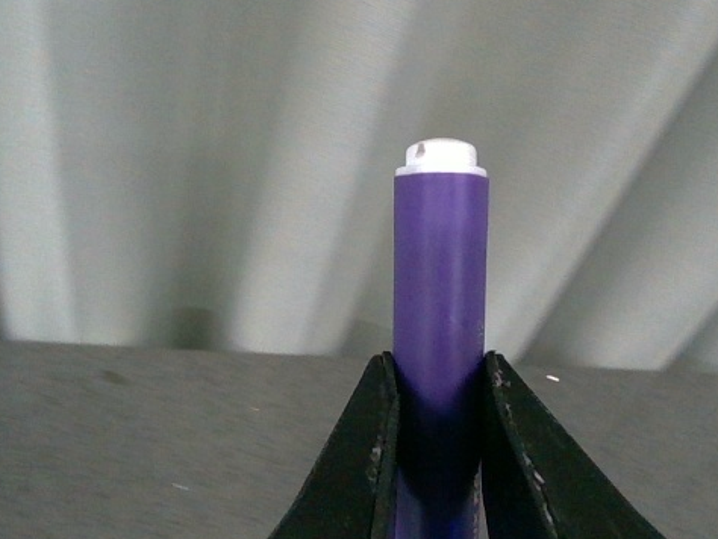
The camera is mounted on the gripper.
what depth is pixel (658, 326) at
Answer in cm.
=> ~50.6 cm
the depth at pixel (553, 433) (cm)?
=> ~8.0 cm
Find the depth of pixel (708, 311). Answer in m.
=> ~0.510 m
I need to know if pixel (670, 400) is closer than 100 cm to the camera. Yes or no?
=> Yes
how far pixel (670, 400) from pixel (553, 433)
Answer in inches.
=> ~20.8 in
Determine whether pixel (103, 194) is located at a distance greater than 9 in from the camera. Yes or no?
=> Yes
